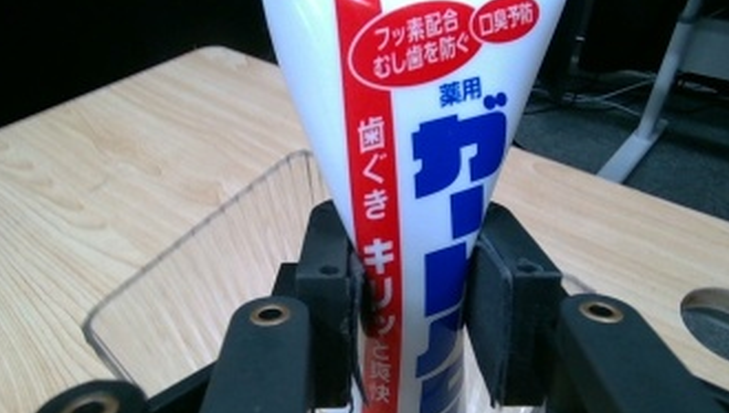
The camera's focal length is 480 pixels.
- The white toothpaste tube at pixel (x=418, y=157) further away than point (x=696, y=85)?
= no
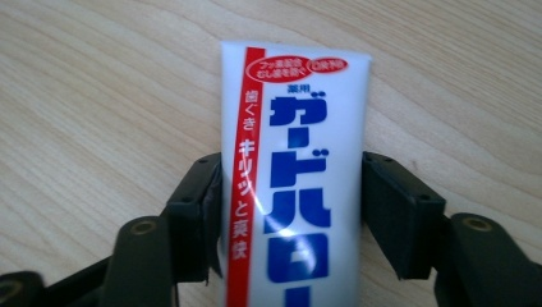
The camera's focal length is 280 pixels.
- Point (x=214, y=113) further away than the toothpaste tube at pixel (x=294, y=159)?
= yes
